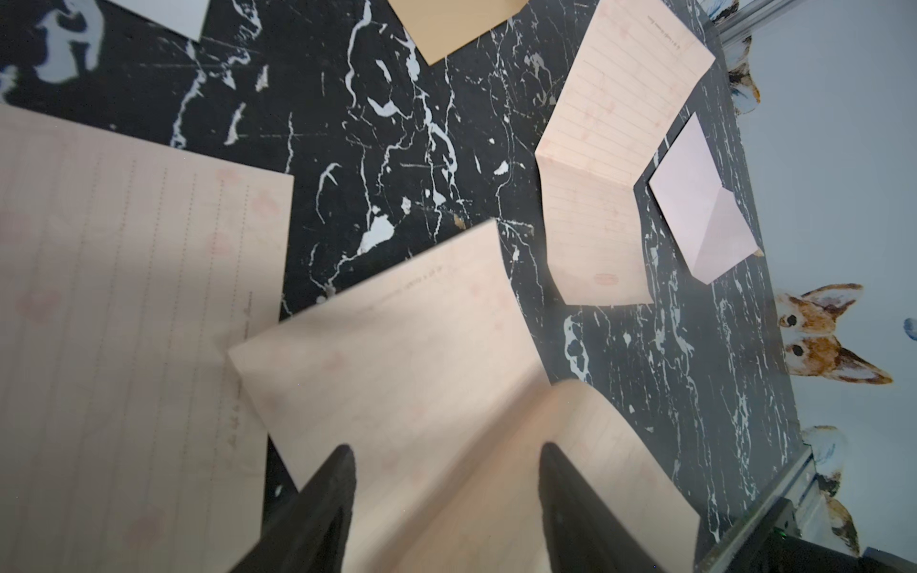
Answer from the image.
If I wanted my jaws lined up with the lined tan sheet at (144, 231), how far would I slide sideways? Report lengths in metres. Just about 0.098 m to the left.
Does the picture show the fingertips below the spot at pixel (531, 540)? No.
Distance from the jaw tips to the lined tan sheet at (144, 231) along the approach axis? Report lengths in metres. 0.037 m or so.
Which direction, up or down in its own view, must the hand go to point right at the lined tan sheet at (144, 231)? Up.
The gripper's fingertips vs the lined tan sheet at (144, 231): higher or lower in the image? The gripper's fingertips are lower in the image.
